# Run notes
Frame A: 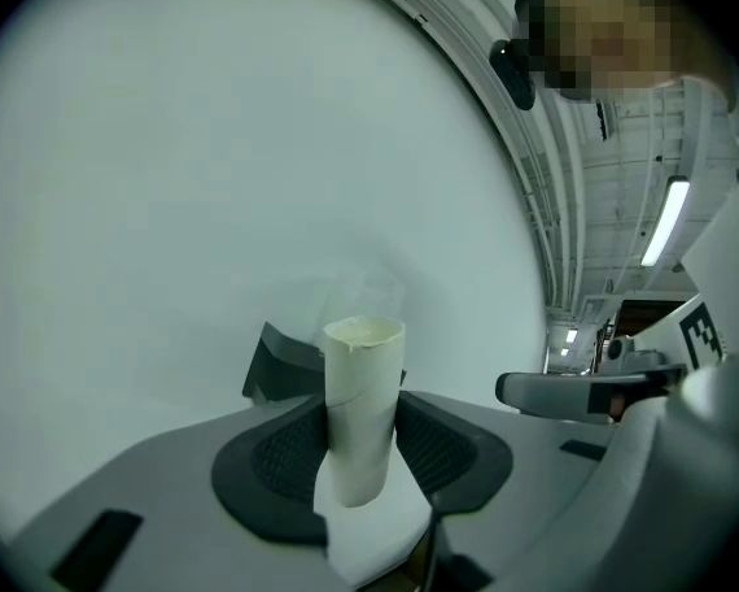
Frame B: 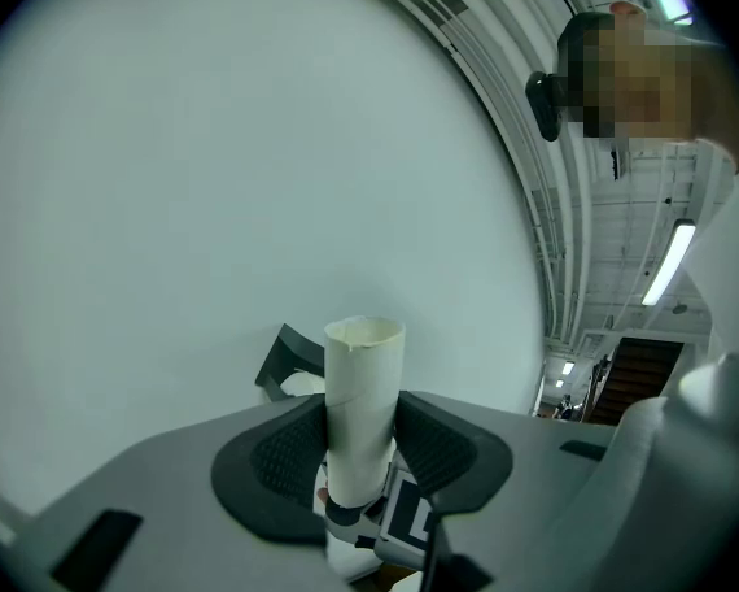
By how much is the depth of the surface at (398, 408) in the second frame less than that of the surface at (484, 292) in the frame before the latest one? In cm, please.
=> 54.5 cm
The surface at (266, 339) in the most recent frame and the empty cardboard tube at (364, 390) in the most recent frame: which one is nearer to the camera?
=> the empty cardboard tube at (364, 390) in the most recent frame
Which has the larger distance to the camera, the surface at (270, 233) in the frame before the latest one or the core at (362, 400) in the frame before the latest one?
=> the surface at (270, 233) in the frame before the latest one
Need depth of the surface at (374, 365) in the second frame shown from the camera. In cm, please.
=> approximately 7.5 cm
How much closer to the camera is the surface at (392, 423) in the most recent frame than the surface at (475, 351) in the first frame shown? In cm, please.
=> 50.7 cm
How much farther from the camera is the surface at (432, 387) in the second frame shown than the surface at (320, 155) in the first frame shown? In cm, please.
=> 24.1 cm
